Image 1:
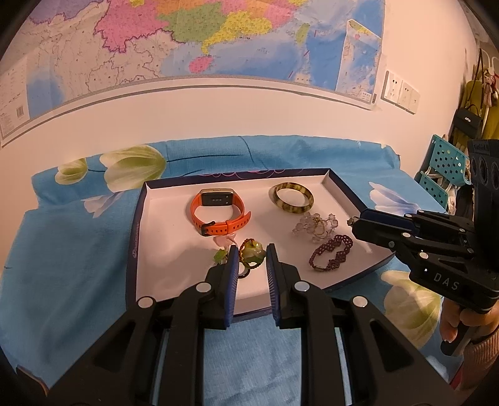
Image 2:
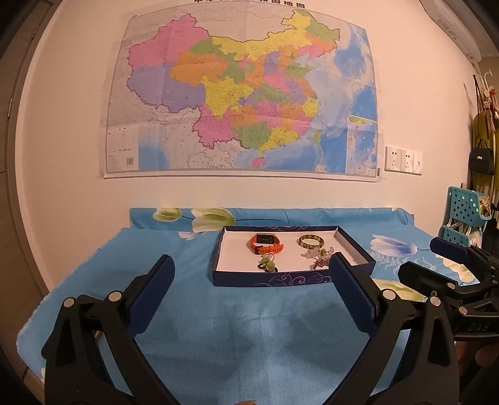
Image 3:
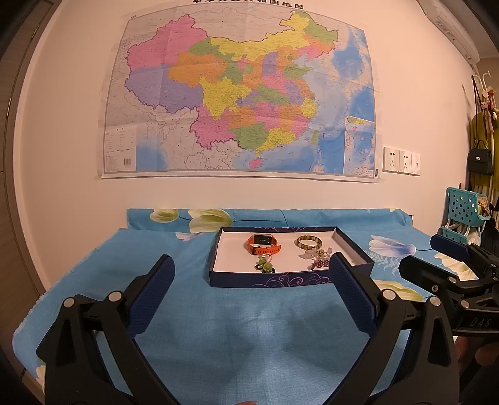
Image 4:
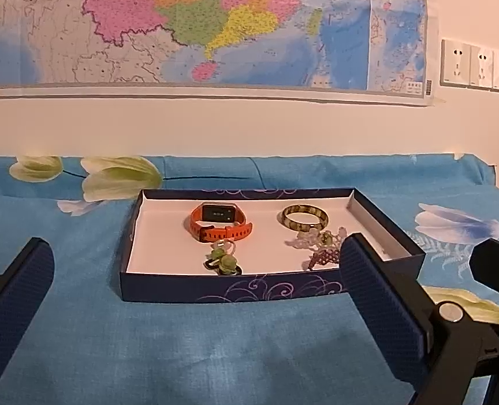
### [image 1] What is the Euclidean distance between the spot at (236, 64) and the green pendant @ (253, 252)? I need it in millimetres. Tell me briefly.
I'd say 288 millimetres.

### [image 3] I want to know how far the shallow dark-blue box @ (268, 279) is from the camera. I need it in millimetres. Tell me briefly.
The camera is 281 millimetres from the shallow dark-blue box @ (268, 279).

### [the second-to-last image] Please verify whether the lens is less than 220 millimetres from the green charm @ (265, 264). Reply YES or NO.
NO.

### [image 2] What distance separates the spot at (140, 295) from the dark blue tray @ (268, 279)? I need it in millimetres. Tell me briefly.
Straight line: 246 millimetres.

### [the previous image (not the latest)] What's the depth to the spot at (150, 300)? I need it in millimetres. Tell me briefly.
The spot at (150, 300) sits about 73 millimetres away.

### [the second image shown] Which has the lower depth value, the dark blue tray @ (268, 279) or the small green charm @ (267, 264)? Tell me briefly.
The dark blue tray, I think.

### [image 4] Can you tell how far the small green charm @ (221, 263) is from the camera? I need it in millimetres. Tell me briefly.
It's roughly 343 millimetres from the lens.

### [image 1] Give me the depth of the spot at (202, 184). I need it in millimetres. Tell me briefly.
Depth: 260 millimetres.

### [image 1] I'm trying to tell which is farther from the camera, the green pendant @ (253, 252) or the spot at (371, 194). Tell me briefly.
The spot at (371, 194), I'd say.

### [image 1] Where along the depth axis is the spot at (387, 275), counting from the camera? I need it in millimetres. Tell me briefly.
About 188 millimetres.

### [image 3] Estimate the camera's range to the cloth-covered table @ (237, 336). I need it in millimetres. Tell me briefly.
190 millimetres or so.

